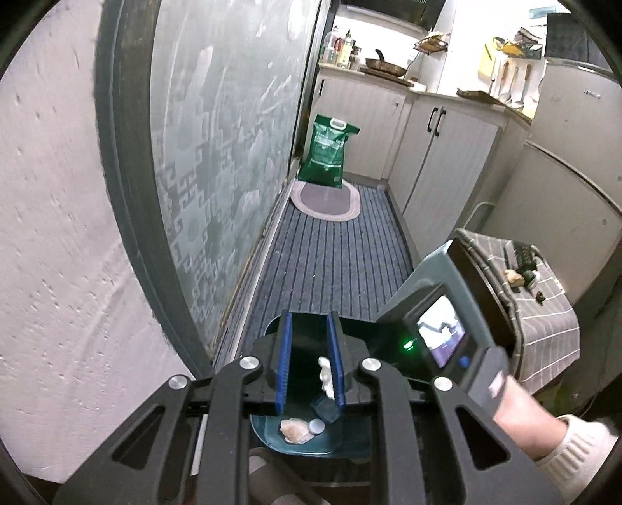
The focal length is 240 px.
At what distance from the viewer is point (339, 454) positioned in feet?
1.286

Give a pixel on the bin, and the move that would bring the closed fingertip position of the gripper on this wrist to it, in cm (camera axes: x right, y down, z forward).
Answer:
(296, 447), offset (-2.7, 39.1, 28.1)

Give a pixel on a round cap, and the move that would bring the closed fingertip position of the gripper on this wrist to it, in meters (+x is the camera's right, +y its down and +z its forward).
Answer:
[317,426], offset (0.021, 0.354, 0.319)

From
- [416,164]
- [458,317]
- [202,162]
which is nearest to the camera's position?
[458,317]

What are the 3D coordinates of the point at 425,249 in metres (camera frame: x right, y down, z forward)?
(0.465, -0.032, 0.869)

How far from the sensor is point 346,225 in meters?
1.114

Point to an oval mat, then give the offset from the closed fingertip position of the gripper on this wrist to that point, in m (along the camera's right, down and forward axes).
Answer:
[327,198], offset (0.104, -0.361, 1.154)

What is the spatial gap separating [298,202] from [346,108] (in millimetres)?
661

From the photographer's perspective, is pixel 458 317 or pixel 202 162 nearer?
pixel 458 317

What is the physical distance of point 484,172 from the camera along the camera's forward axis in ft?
1.766

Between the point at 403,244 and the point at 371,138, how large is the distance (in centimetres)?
71.0

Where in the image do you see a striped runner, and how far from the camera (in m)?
(334,264), 0.903 m

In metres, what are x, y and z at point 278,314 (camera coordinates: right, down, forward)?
(-0.088, 0.168, 0.698)

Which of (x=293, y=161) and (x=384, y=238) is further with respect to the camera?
(x=293, y=161)

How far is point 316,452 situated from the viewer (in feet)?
1.336

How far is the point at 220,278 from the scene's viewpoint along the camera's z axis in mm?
422

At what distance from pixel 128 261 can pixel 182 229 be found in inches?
5.82

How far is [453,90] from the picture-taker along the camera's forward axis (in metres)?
0.984

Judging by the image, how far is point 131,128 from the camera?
0.107 meters

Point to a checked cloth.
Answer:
[544, 310]

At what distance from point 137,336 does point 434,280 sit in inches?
14.81

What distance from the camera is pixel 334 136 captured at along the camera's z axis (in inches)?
50.21

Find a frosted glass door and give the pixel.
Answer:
[218,155]
